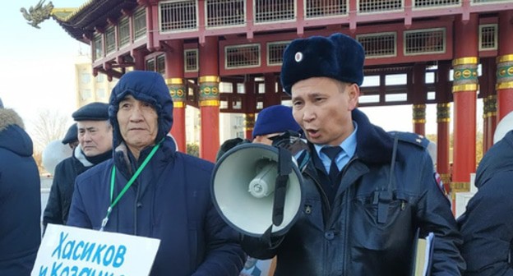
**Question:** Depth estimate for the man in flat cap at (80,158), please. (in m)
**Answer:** The man in flat cap at (80,158) sits about 2.48 meters away.

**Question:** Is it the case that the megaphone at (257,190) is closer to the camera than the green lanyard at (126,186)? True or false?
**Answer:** True

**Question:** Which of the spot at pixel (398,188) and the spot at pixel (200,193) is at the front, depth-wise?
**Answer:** The spot at pixel (398,188) is closest.

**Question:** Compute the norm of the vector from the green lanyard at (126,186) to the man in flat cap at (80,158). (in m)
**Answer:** Looks like 1.05 meters.

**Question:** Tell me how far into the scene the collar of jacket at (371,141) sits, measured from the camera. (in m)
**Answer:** It's about 1.39 meters away.

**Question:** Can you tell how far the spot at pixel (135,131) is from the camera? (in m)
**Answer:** The camera is 1.58 meters from the spot at pixel (135,131).

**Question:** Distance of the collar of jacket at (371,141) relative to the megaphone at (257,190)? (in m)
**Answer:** Approximately 0.36 meters.

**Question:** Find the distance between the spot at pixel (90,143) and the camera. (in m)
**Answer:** 2.43 meters from the camera.

